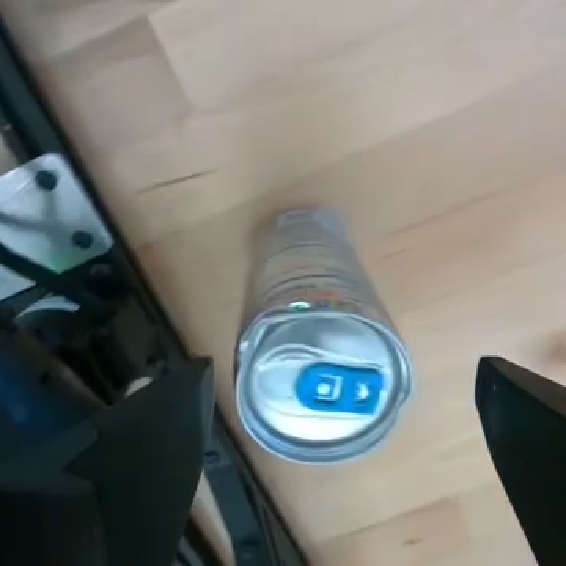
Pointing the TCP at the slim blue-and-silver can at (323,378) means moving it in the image down.
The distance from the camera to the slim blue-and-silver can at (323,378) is 142 millimeters.
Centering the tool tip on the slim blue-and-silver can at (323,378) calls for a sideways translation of 3 millimeters left.
